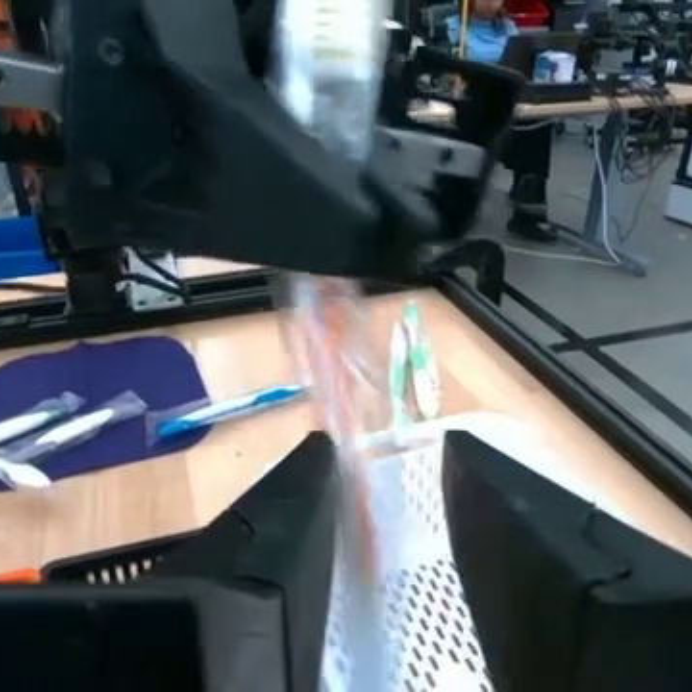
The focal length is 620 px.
Report the distance the blue-accented toothbrush seen at column 271, row 396 lies ahead of the fingertips along the gripper's heading.
roughly 36.5 cm
Where does the blue-accented toothbrush seen at column 271, row 396 sit laterally compared with the fingertips?
5.7 cm to the left
